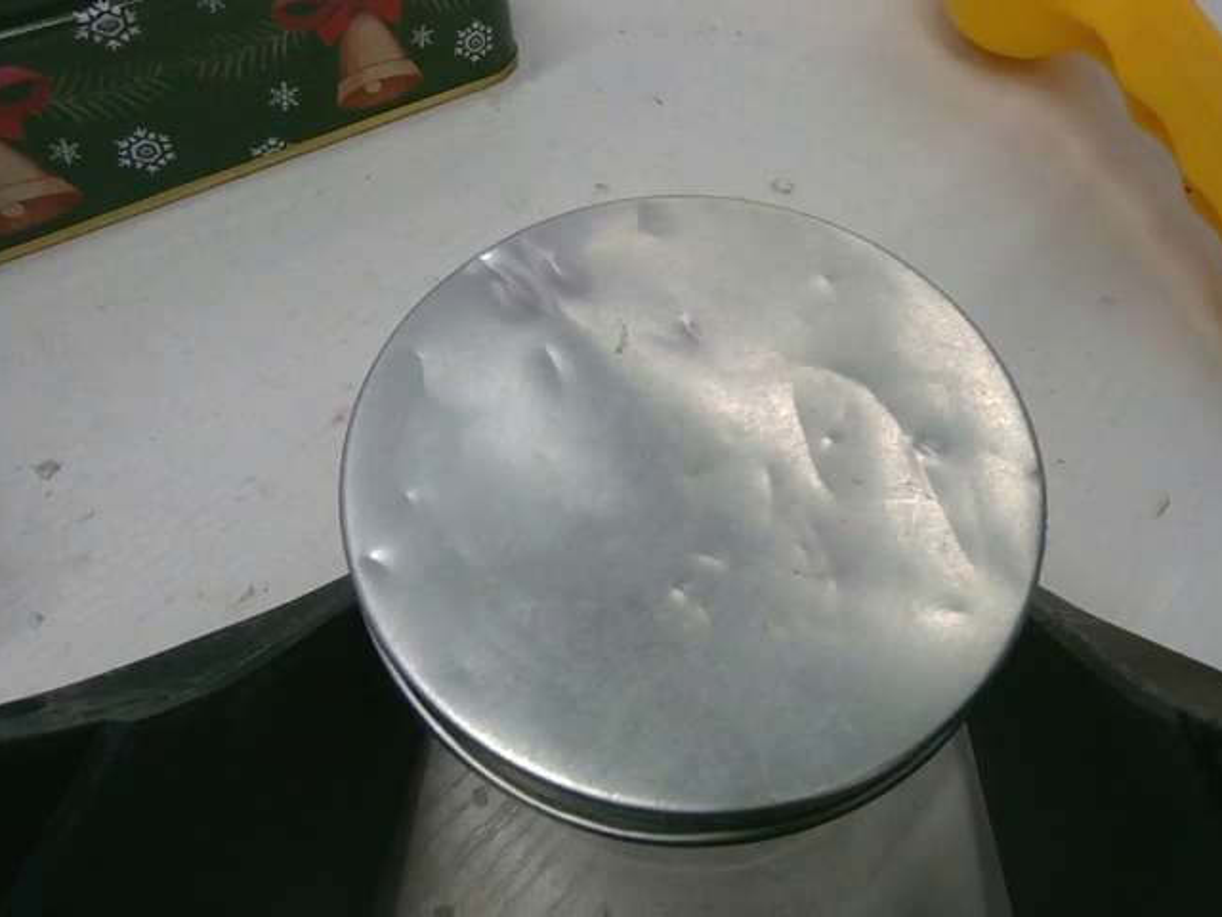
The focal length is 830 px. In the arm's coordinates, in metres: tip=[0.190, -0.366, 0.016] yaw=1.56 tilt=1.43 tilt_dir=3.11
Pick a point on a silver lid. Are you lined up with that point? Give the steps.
Silver lid: at (692, 486)
Going straight down, the gripper lands at: (696, 562)
Gap right in the image ≈ -0.005 m
Gap up in the image ≈ -0.015 m, after correcting for the viewing angle (in raw pixels, the point is above the landing spot)
Image right, in the arm's axes = (cos(yaw), sin(yaw)) = (cos(1.56), sin(1.56)) = (0.011, 1.000)
Image up, in the arm's axes = (-sin(yaw), cos(yaw)) = (-1.000, 0.011)
Move = gap right * image right + gap up * image up = -0.005 * (0.011, 1.000) + (-0.015) * (-1.000, 0.011) = (0.015, -0.005) m
Target = tip + move = (0.190, -0.366) + (0.015, -0.005) = (0.205, -0.371) m
Length of the move = sqrt(0.015^2 + (-0.005)^2) = 0.016 m
Lined up (within 0.02 m)? 0.016 < 0.02, so yes
